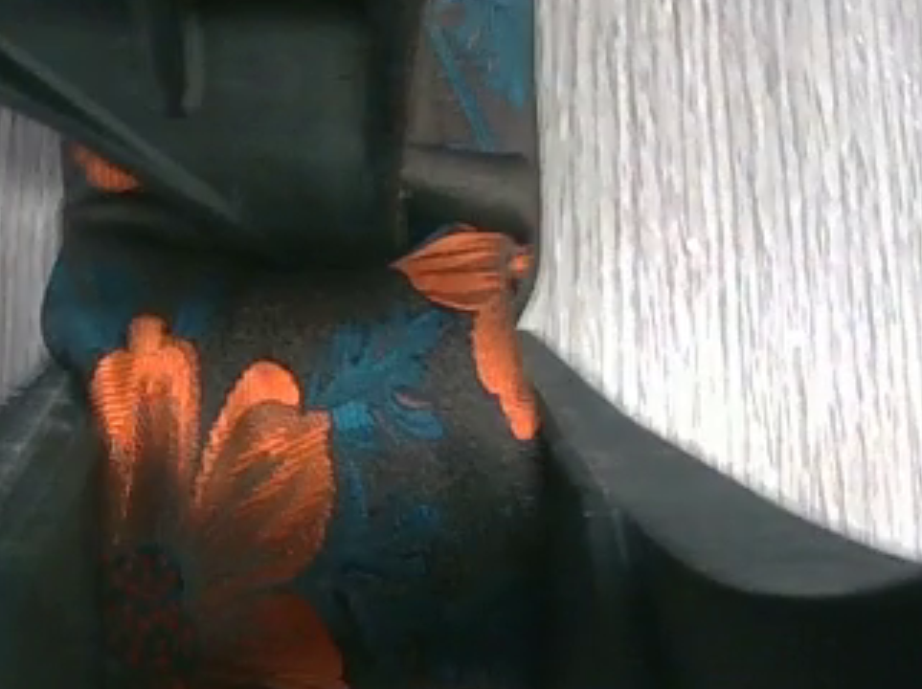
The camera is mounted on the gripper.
the short roll seen at (239, 526) lateral offset:
left by 0.7 cm
